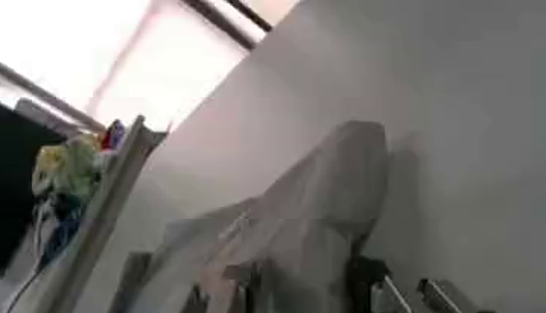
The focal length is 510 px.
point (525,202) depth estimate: 0.17 m
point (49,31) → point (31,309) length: 1.96 m
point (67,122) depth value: 3.21 m
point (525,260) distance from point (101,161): 1.25 m
